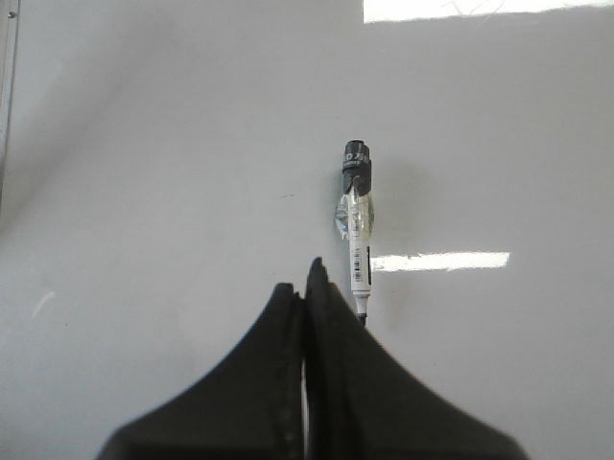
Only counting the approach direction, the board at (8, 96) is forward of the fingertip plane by 30.0 cm.
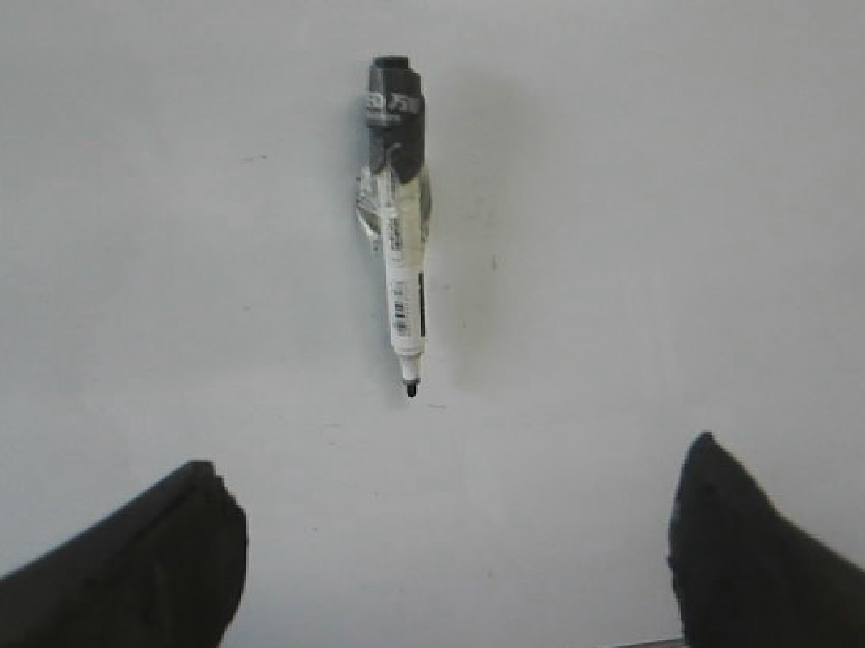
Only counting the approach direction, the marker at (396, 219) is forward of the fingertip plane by 18.2 cm.
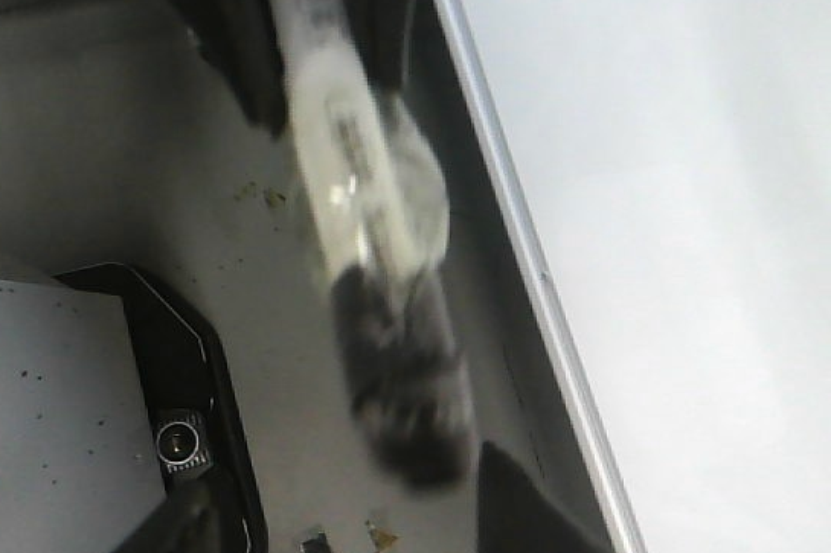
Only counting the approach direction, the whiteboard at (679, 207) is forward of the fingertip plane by 23.6 cm.
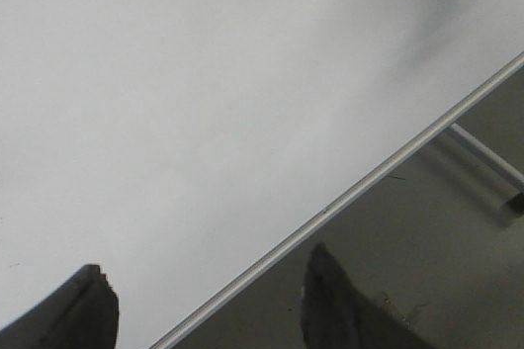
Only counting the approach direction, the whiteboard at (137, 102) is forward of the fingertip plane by 27.1 cm.
